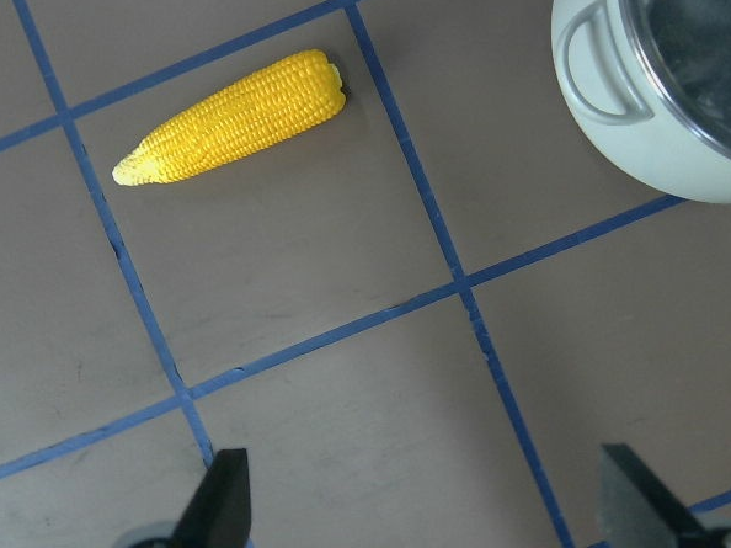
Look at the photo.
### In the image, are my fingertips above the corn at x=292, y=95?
No.

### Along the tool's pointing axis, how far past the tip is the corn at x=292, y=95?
25.3cm.

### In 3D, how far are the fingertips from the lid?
37.8cm.

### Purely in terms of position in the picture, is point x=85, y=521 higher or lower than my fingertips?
Lower.

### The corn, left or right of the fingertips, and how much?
Left: 6.9cm.

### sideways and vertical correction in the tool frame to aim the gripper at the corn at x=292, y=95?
Left: 6.9cm, up: 14.3cm.

